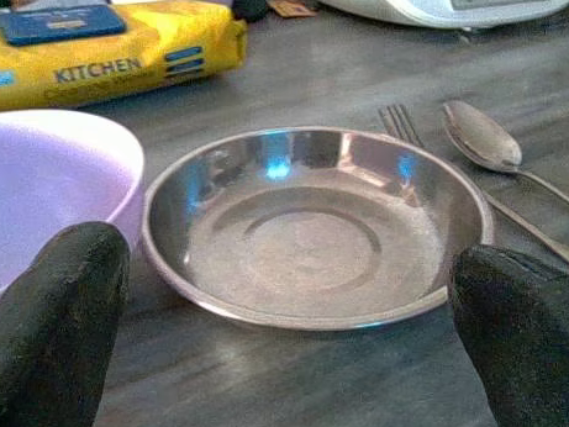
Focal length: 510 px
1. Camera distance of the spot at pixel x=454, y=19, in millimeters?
524
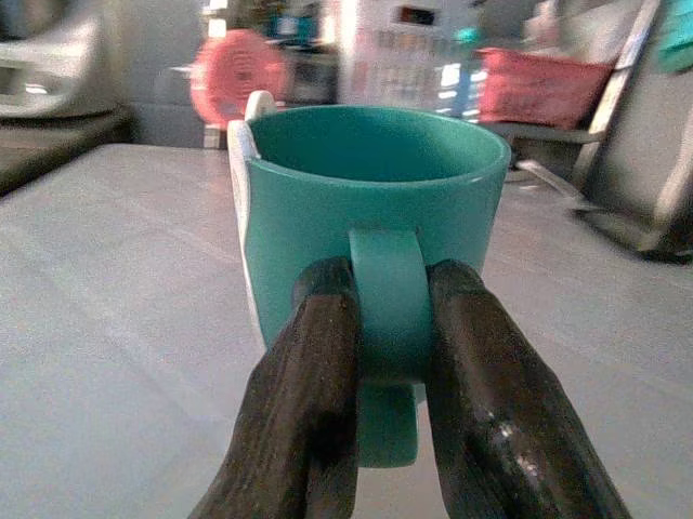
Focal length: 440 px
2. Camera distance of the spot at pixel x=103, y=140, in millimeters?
803
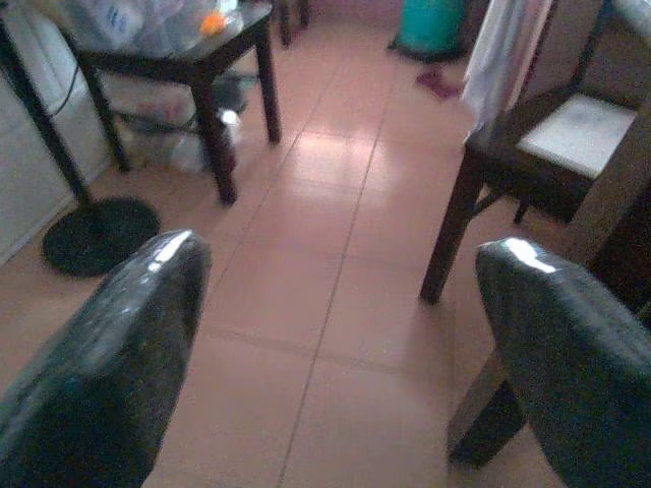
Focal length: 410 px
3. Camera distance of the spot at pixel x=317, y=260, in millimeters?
1048
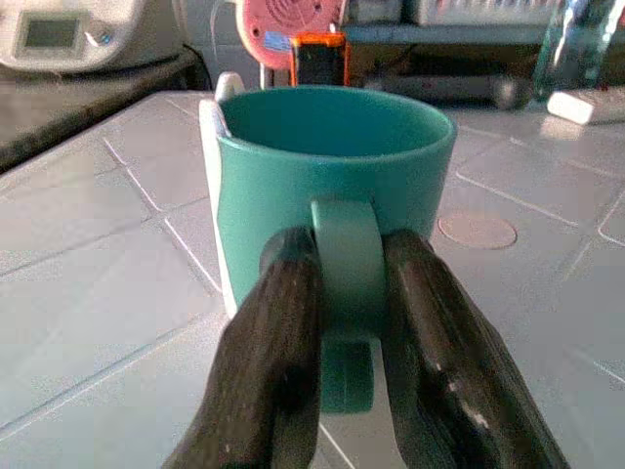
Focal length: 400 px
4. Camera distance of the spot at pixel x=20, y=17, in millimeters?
633
